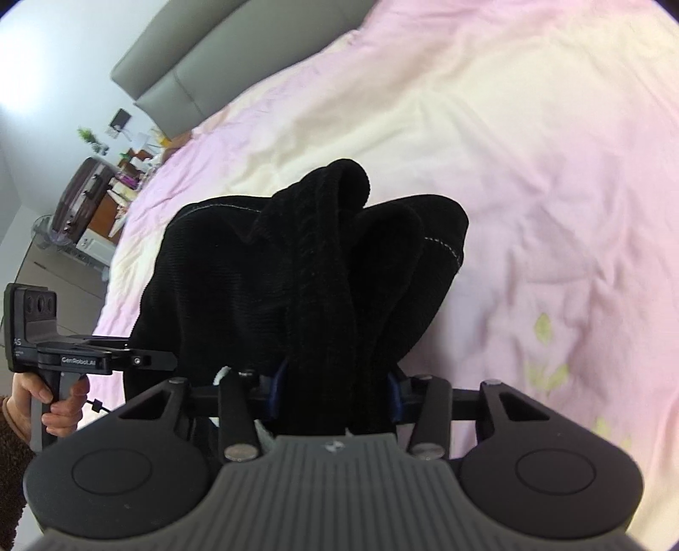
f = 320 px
How much farther into the scene does the grey padded headboard at x=191, y=64 lie than pixel x=461, y=54 (cm)? Leave out the unit. Answer: 48.8
How much farther into the scene does the dark suitcase at x=81, y=199 lie than the bedspread at x=531, y=170 (cm)? Leave out the unit. Answer: 106.1
How much farther into the scene does pixel x=299, y=34 lie than pixel x=422, y=132 (cm)? Leave out the unit. Answer: 34.4
How much farther into the scene does pixel x=495, y=195 lie than pixel x=564, y=354 (cm)? Leave out the unit. Answer: 8.0
How much farther into the scene does pixel x=209, y=54 lie than pixel x=400, y=388 (cm)? Leave out the unit. Answer: 67.7
Distance of the bedspread at x=531, y=170 relative to the grey padded headboard at x=191, y=64 (cm)? Leave out the unit. Answer: 112.4
